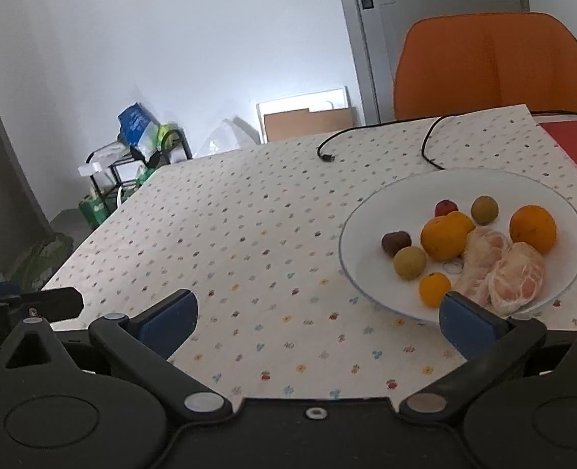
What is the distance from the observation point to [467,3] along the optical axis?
1.32 meters

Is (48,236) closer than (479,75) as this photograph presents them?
No

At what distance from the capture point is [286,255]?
1.246 feet

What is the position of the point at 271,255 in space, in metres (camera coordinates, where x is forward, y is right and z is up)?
(0.388, -0.017, -0.021)

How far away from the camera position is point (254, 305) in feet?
1.09

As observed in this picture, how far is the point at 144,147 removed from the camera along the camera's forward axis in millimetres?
1841

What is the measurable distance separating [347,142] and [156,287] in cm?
36.0

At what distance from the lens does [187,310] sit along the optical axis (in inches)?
4.81

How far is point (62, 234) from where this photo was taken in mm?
2394

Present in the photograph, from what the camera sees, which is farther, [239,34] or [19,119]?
[19,119]

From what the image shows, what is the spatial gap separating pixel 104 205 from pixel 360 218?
7.222ft

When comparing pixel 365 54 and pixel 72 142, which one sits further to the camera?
pixel 72 142

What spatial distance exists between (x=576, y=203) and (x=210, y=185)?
502 mm

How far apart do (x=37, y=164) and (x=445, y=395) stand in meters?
3.04

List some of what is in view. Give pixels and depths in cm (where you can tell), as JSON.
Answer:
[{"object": "white plate", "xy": [367, 223], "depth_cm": 33.5}, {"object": "black cable", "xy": [422, 149]}]

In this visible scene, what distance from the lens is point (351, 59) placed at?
63.72 inches

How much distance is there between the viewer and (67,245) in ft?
7.36

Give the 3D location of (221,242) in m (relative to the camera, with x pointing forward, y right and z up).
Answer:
(0.435, -0.078, -0.009)
